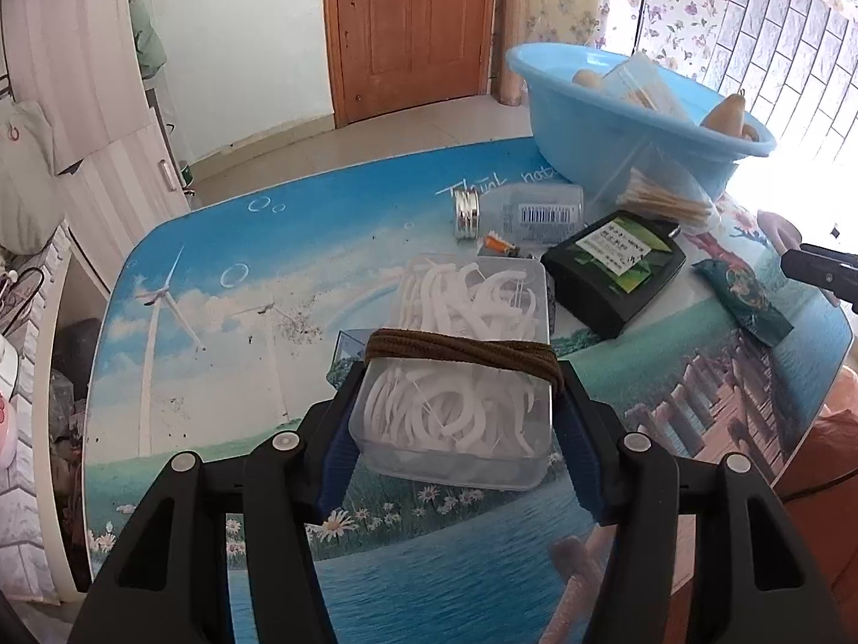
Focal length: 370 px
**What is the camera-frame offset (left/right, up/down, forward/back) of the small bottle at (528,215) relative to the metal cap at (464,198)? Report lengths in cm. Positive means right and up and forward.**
3.8, -1.0, -0.1

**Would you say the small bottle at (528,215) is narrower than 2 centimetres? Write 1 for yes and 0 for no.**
0

